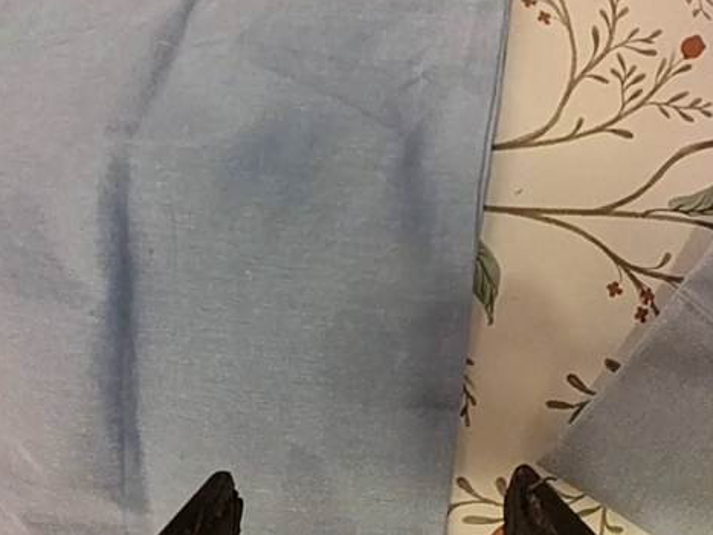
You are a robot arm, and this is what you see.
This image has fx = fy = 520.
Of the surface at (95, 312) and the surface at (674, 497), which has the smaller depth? surface at (674, 497)
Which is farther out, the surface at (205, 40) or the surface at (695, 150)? surface at (205, 40)
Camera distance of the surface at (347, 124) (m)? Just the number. 0.135
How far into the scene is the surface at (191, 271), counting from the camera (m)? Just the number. 0.142
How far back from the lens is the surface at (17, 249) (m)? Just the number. 0.152
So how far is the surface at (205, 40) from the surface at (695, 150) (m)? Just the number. 0.148
